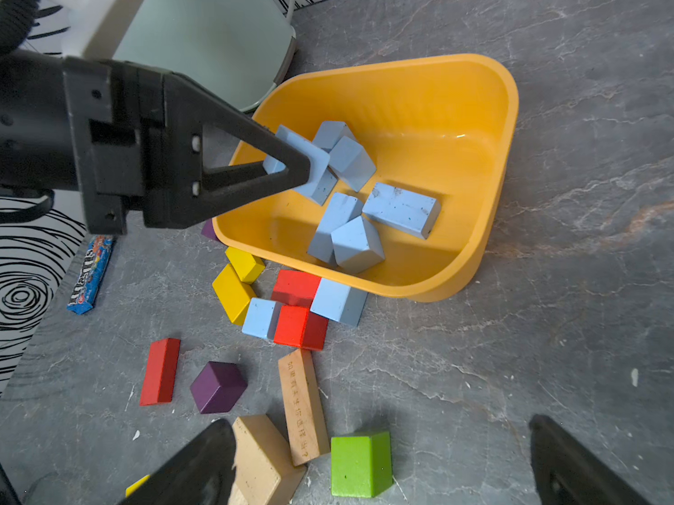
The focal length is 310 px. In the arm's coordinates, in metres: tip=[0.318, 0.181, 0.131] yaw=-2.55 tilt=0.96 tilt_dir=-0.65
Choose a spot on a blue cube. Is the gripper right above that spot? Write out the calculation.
Blue cube: pixel (262, 318)
Spot straight below the gripper: (461, 418)
Offset right in the image ≈ -0.154 m
Offset up in the image ≈ 0.069 m
Image right, in the arm's axes = (cos(yaw), sin(yaw)) = (cos(-2.55), sin(-2.55)) = (-0.830, -0.558)
Image up, in the arm's axes = (-sin(yaw), cos(yaw)) = (0.558, -0.830)
Move = offset right × image right + offset up × image up = -0.154 × (-0.830, -0.558) + 0.069 × (0.558, -0.830) = (0.166, 0.029) m
New position = tip + move = (0.318, 0.181) + (0.166, 0.029) = (0.484, 0.210) m
Length of the move = √(0.166² + 0.029²) = 0.169 m
Lined up (within 0.02 m)? 0.169 ≥ 0.02, so no
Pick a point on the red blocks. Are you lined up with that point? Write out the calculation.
Red blocks: pixel (296, 287)
Spot straight below the gripper: (461, 418)
Offset right in the image ≈ -0.133 m
Offset up in the image ≈ 0.096 m
Image right, in the arm's axes = (cos(yaw), sin(yaw)) = (cos(-2.55), sin(-2.55)) = (-0.830, -0.558)
Image up, in the arm's axes = (-sin(yaw), cos(yaw)) = (0.558, -0.830)
Move = offset right × image right + offset up × image up = -0.133 × (-0.830, -0.558) + 0.096 × (0.558, -0.830) = (0.164, -0.005) m
New position = tip + move = (0.318, 0.181) + (0.164, -0.005) = (0.482, 0.176) m
Length of the move = √(0.164² + (-0.005)²) = 0.164 m
Lined up (within 0.02 m)? 0.164 ≥ 0.02, so no
